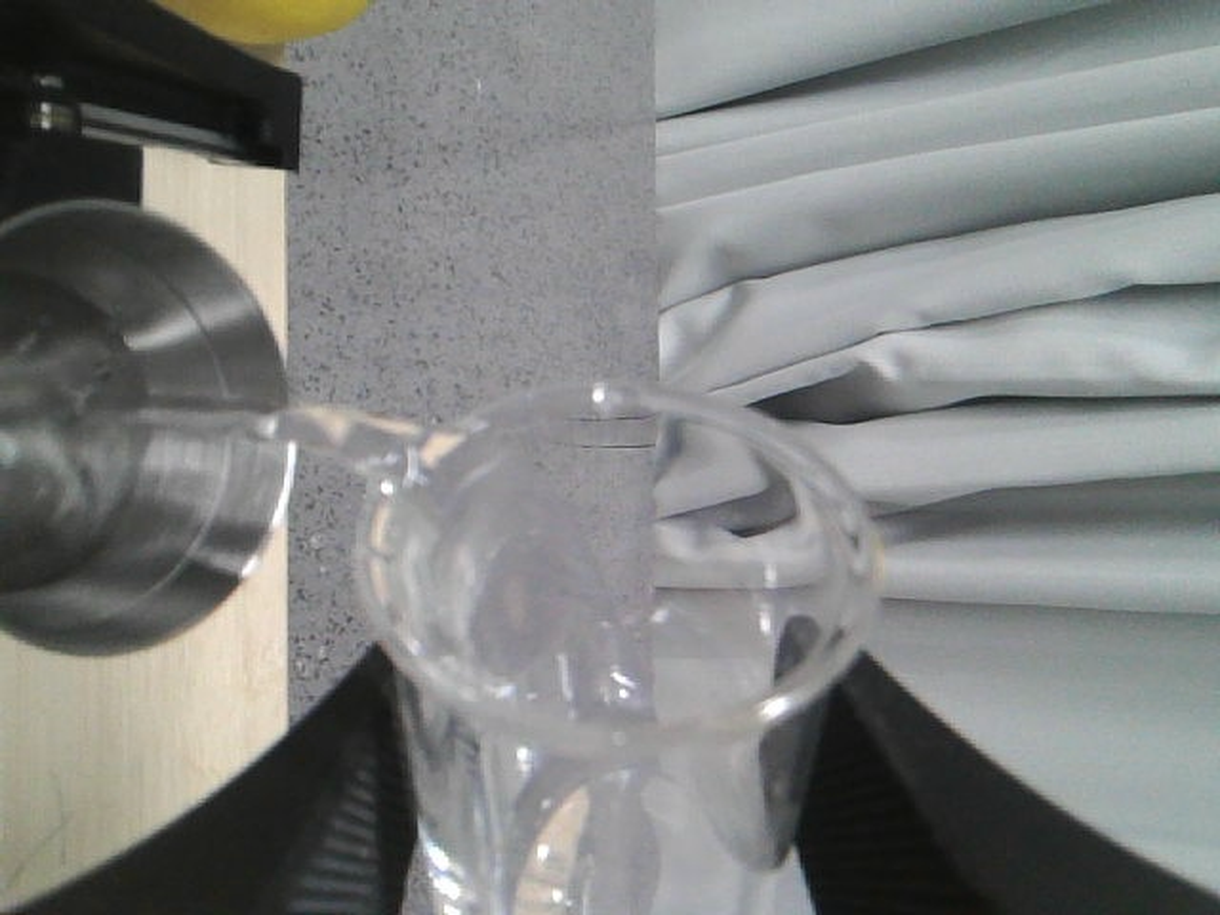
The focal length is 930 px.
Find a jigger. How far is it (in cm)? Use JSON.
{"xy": [134, 523], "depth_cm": 11.2}
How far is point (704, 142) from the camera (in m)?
0.570
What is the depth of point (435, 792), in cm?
10.4
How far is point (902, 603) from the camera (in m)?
0.545
